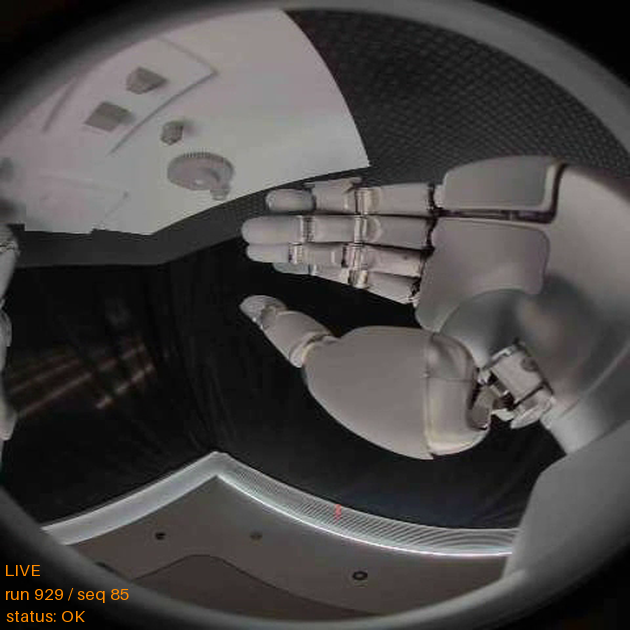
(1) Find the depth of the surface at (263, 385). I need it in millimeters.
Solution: 941
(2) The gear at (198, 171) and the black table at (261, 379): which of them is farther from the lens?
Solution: black table
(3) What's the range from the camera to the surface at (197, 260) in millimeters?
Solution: 905
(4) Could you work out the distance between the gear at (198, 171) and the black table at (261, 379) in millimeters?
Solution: 961
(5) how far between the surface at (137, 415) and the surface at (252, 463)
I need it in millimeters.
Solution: 927
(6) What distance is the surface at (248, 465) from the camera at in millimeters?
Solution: 1295
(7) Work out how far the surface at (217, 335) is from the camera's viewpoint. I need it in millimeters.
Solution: 980
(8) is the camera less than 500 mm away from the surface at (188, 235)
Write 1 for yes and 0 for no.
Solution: 1
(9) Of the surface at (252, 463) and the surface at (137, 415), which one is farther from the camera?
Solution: surface at (252, 463)
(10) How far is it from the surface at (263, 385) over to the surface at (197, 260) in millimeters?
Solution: 759
